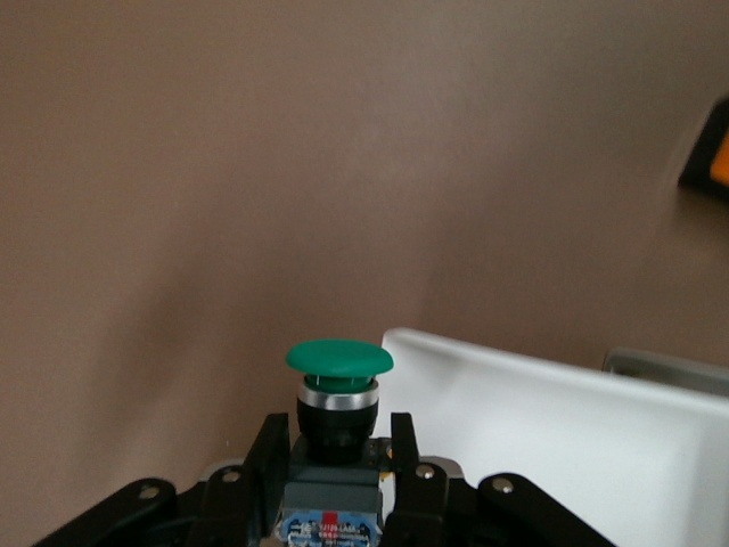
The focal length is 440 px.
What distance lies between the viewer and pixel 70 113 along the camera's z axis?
0.34 metres

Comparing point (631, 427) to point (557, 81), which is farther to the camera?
point (557, 81)

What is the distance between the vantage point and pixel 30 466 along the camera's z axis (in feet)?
1.11

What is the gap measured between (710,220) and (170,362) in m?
0.43

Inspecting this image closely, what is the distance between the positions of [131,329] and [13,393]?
10.7cm

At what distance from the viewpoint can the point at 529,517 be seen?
9.5 cm

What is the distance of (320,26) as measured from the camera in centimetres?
33.8

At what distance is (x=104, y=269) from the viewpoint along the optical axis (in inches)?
13.38

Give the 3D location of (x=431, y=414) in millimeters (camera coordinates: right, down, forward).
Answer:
(48, 105, 332)

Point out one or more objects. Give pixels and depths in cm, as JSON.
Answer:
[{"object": "button", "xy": [338, 389], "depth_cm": 14.7}]

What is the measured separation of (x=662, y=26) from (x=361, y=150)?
0.25m

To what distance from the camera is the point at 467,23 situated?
33.5 cm

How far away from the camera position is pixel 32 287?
341 millimetres

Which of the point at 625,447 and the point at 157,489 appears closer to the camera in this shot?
the point at 157,489

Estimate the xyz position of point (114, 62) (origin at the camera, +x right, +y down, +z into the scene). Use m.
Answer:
(-0.197, -0.166, 0.340)

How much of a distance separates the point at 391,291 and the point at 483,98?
0.16 meters

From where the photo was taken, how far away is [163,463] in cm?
33.8
